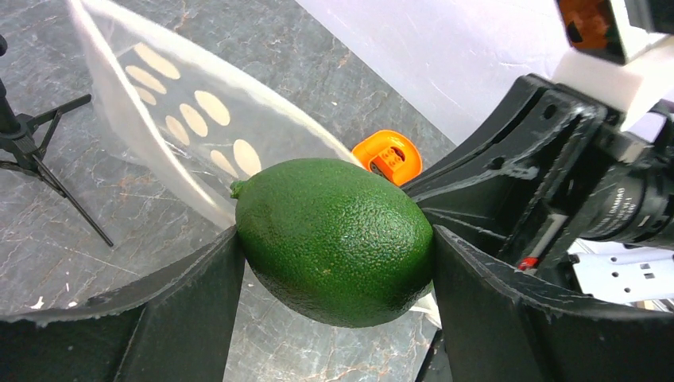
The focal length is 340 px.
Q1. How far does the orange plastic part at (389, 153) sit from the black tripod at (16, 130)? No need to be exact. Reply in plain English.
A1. It comes to 0.43m.

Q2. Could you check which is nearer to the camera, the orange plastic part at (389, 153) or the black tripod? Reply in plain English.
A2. I'd say the black tripod.

